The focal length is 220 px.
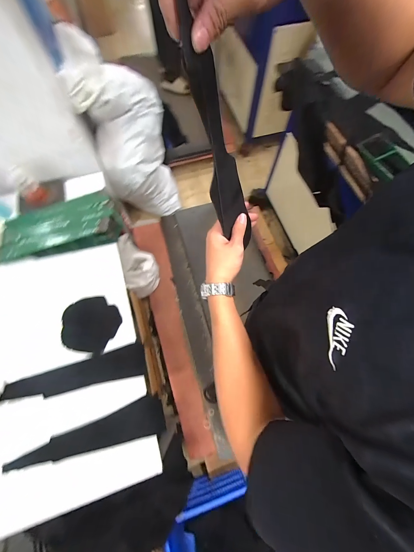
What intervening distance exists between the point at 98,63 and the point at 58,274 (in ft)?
3.399

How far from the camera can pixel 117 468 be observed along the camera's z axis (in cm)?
66.1

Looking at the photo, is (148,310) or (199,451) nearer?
(199,451)

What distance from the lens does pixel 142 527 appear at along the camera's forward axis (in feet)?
2.783

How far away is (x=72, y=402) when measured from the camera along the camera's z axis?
2.393 ft

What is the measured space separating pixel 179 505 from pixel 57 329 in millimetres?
896

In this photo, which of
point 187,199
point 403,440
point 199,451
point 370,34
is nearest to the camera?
point 403,440

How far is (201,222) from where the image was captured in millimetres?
1594

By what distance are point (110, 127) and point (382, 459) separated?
1.560m

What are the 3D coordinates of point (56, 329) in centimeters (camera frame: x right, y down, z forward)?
(-54.7, 19.5, 81.3)

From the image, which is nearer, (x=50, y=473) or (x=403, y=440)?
(x=403, y=440)

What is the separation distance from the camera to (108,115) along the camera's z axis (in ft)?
3.615

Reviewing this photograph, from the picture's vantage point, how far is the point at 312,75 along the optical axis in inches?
31.62

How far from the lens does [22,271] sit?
0.878 meters

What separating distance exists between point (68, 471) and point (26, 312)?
55.1 cm

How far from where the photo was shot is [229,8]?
0.614 ft

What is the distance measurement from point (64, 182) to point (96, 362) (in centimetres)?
81.5

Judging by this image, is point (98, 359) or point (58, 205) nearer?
point (98, 359)

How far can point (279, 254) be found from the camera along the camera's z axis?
161.6 cm

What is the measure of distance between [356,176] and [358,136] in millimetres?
181

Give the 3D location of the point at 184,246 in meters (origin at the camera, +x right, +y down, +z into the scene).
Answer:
(-0.159, -0.209, 1.587)

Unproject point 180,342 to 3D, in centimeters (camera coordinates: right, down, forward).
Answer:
(-18.2, 45.1, 151.1)

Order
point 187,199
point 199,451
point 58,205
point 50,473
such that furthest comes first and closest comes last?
point 187,199 > point 199,451 > point 58,205 > point 50,473
